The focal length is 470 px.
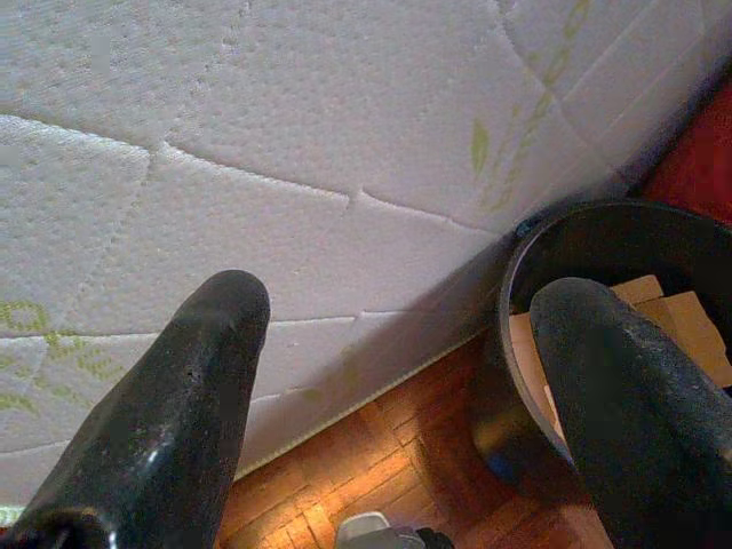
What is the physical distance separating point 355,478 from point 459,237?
1.255 feet

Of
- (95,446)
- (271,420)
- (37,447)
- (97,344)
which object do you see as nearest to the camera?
(95,446)

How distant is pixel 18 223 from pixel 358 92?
11.3 centimetres

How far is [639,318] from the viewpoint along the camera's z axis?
3.10 inches

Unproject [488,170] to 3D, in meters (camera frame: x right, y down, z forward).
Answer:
(0.068, -0.059, 0.265)

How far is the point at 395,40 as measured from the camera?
15.6 cm

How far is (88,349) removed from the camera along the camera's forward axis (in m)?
0.189

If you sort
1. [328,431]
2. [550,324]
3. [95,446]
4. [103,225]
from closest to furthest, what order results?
[95,446], [550,324], [103,225], [328,431]

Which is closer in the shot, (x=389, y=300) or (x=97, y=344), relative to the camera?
(x=97, y=344)

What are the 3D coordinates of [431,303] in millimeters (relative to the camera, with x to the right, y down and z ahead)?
(51, 25, 388)

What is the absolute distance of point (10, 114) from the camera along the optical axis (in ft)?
0.362

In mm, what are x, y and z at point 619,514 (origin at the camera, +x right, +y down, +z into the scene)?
(38, 37, 71)

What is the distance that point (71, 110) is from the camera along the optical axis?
11.6cm

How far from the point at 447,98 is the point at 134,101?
0.401ft

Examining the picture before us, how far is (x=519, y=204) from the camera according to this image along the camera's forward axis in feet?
1.081

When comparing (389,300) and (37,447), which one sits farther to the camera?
(389,300)

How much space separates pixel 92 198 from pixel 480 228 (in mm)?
245

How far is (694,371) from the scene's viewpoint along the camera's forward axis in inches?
2.60

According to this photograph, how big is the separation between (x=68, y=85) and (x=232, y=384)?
9.0 centimetres

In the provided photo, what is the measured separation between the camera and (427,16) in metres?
0.156

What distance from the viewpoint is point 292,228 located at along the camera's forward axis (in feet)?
0.658

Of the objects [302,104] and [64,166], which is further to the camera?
[302,104]
